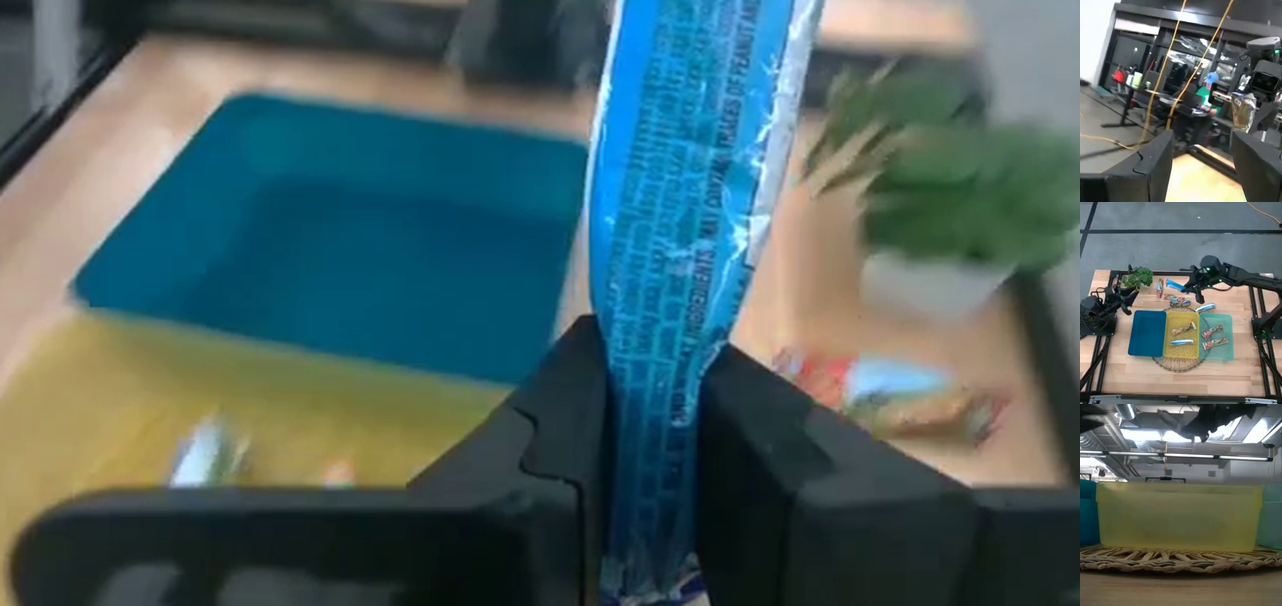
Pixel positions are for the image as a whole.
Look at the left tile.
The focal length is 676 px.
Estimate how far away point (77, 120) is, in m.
0.541
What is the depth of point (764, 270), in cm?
45.6
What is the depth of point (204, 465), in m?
0.331
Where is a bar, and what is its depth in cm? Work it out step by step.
Location: (714, 20)
Edges: (588, 221), (756, 249)
Size in pixels = sqrt((756 - 588)**2 + (249 - 221)**2) = 170 px
True size ~ 2.1 cm
Depth = focal length * true size / size in pixels = 676 * 2.1 / 170 = 8.4 cm
